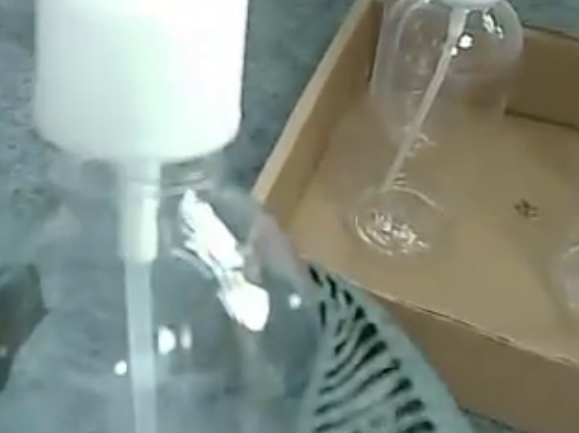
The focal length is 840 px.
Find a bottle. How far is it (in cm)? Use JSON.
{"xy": [451, 36], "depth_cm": 24.1}
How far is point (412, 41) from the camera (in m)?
0.25
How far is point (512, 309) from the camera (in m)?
0.28
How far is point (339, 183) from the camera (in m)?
0.32
